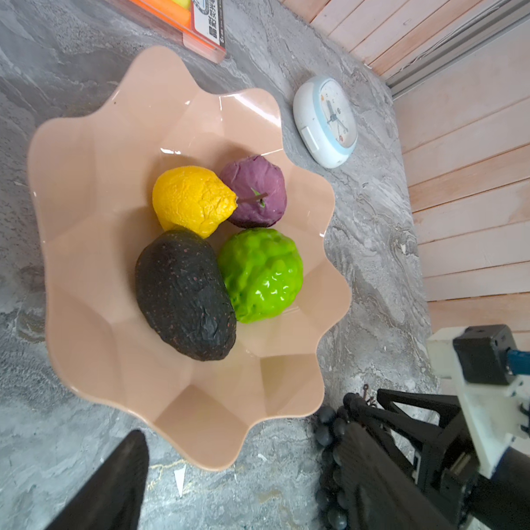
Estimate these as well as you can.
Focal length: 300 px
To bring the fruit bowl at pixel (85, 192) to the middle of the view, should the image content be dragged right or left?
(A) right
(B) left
A
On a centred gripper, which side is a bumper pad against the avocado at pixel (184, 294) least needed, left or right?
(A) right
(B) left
A
